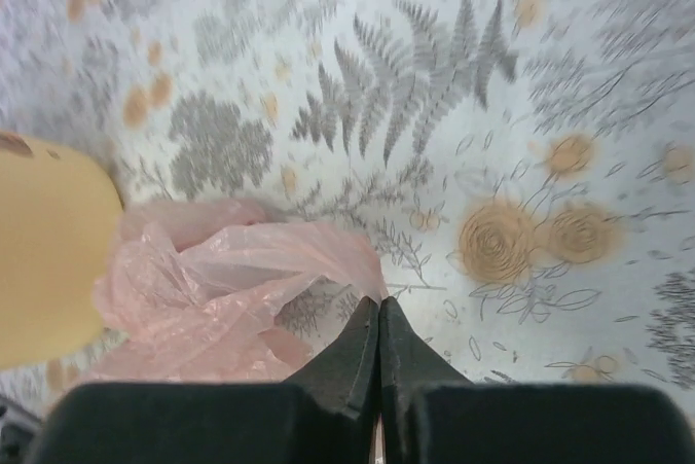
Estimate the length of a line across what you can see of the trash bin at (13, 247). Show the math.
Actual size ~ 19.4 cm
Opposite edges: (32, 138), (32, 363)
Apparent size = 363 - 138 = 225 px
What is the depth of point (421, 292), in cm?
25.6
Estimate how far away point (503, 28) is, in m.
0.236
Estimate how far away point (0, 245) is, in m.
0.323
